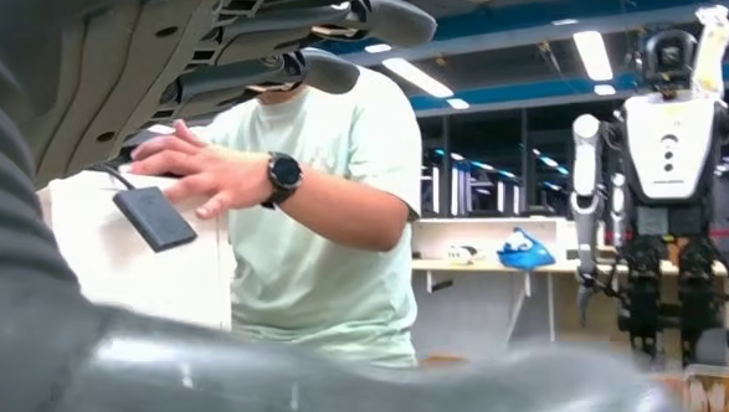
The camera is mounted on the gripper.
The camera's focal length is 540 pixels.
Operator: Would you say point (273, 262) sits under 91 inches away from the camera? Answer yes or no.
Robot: Yes.
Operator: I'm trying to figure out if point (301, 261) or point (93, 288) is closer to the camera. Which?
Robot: Point (93, 288).
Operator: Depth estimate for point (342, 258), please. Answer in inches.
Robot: 38.7 inches.
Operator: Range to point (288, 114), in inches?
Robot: 41.2 inches.
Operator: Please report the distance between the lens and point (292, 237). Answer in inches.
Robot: 39.4 inches.
